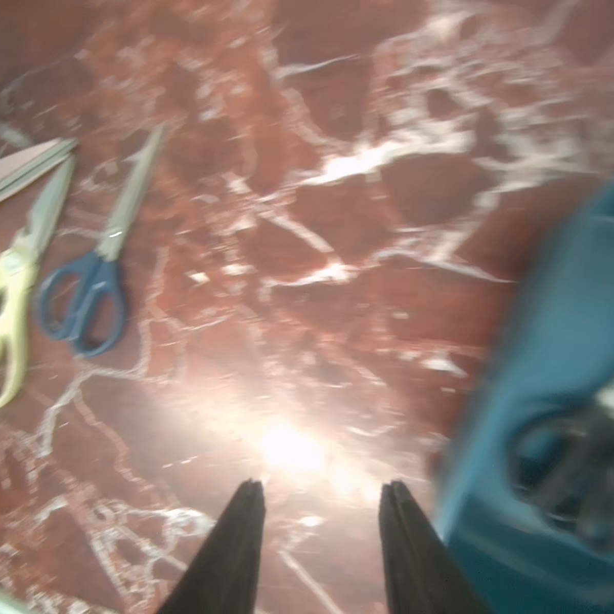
the blue-handled scissors near (94, 269) forward distance from tips along the gripper's pointing direction: 17.1 centimeters
the blue-handled scissors near (94, 269) left-right relation to gripper: Left
